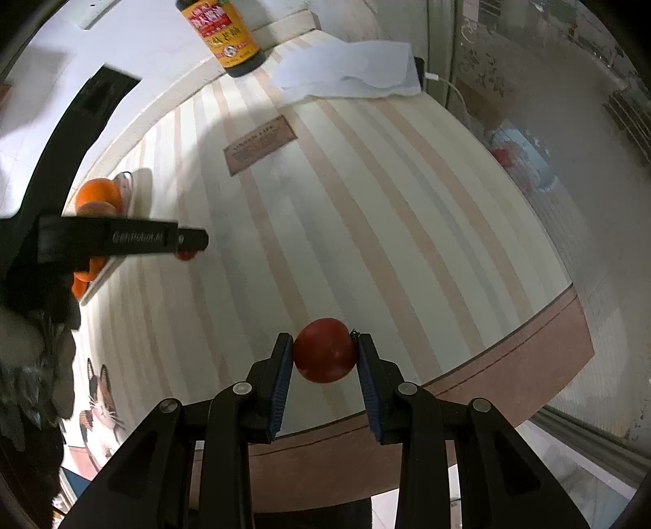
1. Please verify whether the lens is less than 11 cm from the surface at column 366, row 250.
No.
2. Please verify whether the lens is less than 6 cm from the surface at column 511, row 375.
No.
3. Please verify whether the lens is less than 10 cm from the surface at column 138, row 145.
No.
4. Please verify whether the lens is less than 40 cm from the surface at column 285, row 122.
Yes.
